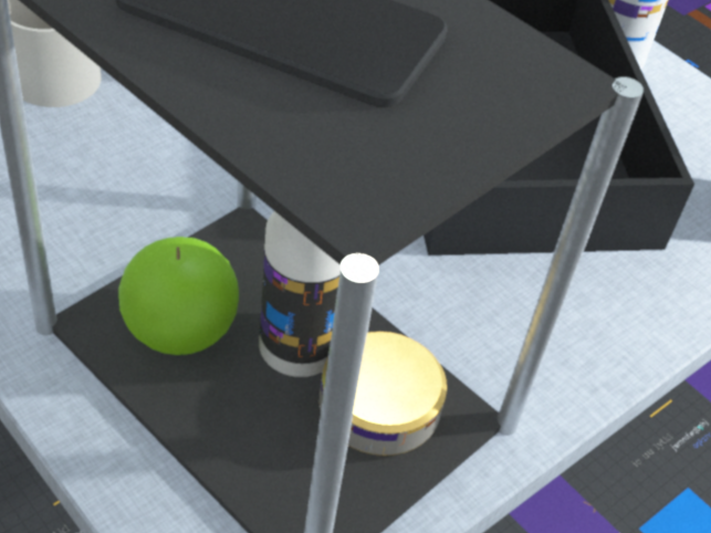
how far the can located at [395, 395] from pixel [134, 25]
A) 31.0 cm
B) 48.3 cm
C) 19.9 cm
D) 12.8 cm
A) 31.0 cm

how far pixel [550, 54] from pixel [238, 243]
A) 285.2 cm
B) 36.2 cm
C) 143.3 cm
D) 72.0 cm
B) 36.2 cm

how far pixel [429, 42] from pixel [167, 230]
A) 24.1 cm
B) 38.1 cm
B) 38.1 cm

